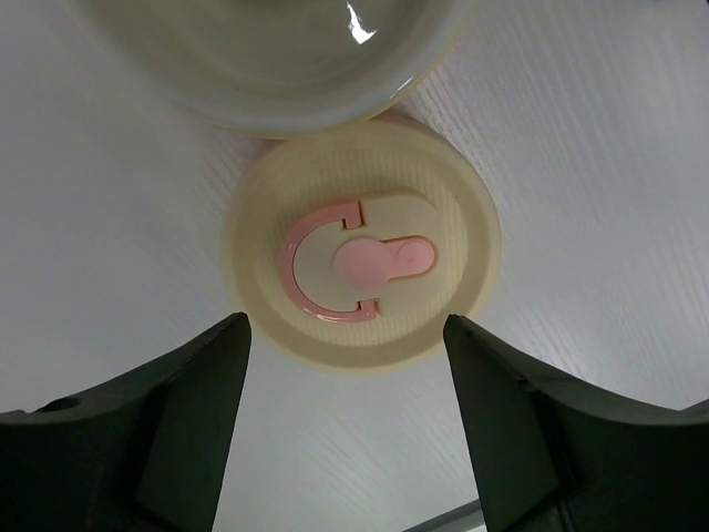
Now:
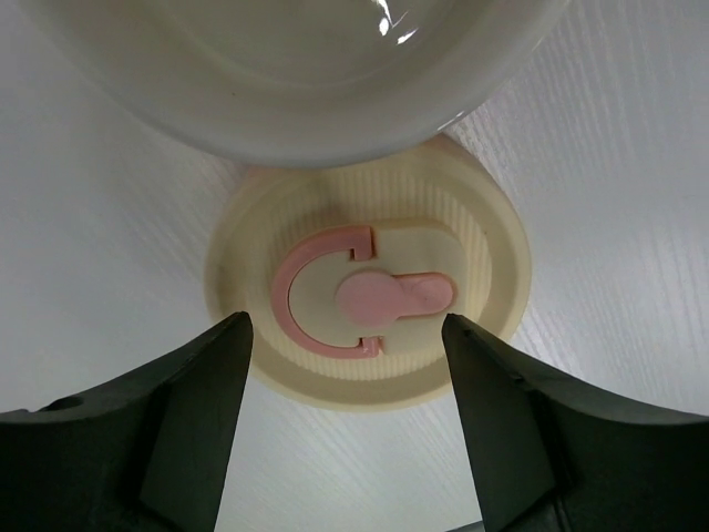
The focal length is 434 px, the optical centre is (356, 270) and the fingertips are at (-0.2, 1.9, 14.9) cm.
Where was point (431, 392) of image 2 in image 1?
[425, 352]
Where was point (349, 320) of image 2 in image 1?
[347, 285]
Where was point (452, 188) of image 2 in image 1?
[424, 161]
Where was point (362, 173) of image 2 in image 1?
[347, 153]
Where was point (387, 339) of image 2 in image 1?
[381, 301]
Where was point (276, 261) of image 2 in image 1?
[280, 237]
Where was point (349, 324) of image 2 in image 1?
[347, 289]
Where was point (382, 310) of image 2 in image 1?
[375, 274]
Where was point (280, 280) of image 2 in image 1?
[285, 254]
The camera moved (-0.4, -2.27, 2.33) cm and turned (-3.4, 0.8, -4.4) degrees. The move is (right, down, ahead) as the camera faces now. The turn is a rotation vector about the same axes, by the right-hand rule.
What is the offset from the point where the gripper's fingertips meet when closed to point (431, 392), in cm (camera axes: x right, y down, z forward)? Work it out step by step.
Same point in image 1: (425, 352)
Lens distortion: small
Without the rotation = (425, 352) rotated by (3.4, -0.8, 4.4) degrees = (413, 330)
Disparity in y = 330 − 392 = -62 px
Pixels from centre = 330 − 270 = 60 px
Depth = (focal length × move down − pixels from centre × move ahead) ÷ disparity = (434 × (-2.27) − 60 × 2.33) ÷ (-62) = (-985.18 − 139.8) ÷ (-62) = -1124.98 ÷ (-62) = 18.1 cm
Right of the camera = (x − centre x) × depth ÷ focal length = (431 − 356) × 18.1 ÷ 434 = 3.1 cm
Down from the camera = (y − centre y) × depth ÷ focal length = (392 − 270) × 18.1 ÷ 434 = 5.1 cm
From the fingertips = (right, down, depth) − fingertips = (3.1, 5.1, 18.1) − (-0.2, 1.9, 14.9) = (3.3, 3.2, 3.2) cm
Between the fingers? no
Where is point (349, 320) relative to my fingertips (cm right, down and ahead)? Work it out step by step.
Same point in image 1: (347, 285)
Lens distortion: small
Without the rotation = (347, 285) rotated by (3.4, -0.8, 4.4) degrees = (341, 258)
Disparity in y = 258 − 320 = -62 px
Pixels from centre = 258 − 270 = -12 px
Depth = (focal length × move down − pixels from centre × move ahead) ÷ disparity = (434 × (-2.27) − (-12) × 2.33) ÷ (-62) = (-985.18 − (-27.96)) ÷ (-62) = -957.22 ÷ (-62) = 15.4 cm
Right of the camera = (x − centre x) × depth ÷ focal length = (349 − 356) × 15.4 ÷ 434 = -0.2 cm
Down from the camera = (y − centre y) × depth ÷ focal length = (320 − 270) × 15.4 ÷ 434 = 1.8 cm
From the fingertips = (right, down, depth) − fingertips = (-0.2, 1.8, 15.4) − (-0.2, 1.9, 14.9) = (0.0, -0.1, 0.5) cm
Between the fingers? yes
